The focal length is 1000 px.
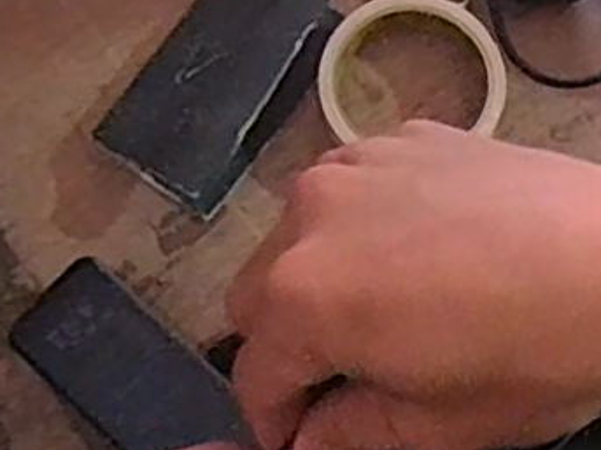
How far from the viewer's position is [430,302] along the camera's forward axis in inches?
9.00

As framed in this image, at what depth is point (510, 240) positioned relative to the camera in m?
0.230

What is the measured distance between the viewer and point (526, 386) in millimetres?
229

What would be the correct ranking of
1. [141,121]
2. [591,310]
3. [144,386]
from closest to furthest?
[591,310] < [144,386] < [141,121]

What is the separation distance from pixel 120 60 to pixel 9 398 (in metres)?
0.182

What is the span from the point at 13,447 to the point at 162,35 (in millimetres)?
223

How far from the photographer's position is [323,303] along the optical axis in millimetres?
236

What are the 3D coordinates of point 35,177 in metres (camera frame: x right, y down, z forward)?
(-0.134, -0.024, 0.532)

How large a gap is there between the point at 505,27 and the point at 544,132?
5.9 cm

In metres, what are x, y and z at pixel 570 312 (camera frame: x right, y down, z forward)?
(0.061, 0.020, 0.223)

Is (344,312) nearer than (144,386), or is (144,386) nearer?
(344,312)

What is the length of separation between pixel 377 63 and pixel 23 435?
25.8 cm

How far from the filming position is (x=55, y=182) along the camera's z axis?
20.93 inches

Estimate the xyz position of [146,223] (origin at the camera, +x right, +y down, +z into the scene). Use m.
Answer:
(-0.078, -0.001, 0.524)

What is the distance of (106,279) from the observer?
473mm

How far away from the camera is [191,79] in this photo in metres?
0.512

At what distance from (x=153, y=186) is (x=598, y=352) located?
33.9 cm

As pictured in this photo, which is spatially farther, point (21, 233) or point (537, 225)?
point (21, 233)

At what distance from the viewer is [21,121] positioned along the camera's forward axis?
0.541 m

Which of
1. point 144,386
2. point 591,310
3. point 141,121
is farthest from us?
point 141,121

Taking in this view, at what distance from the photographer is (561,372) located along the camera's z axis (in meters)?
0.226

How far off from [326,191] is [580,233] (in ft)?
0.211
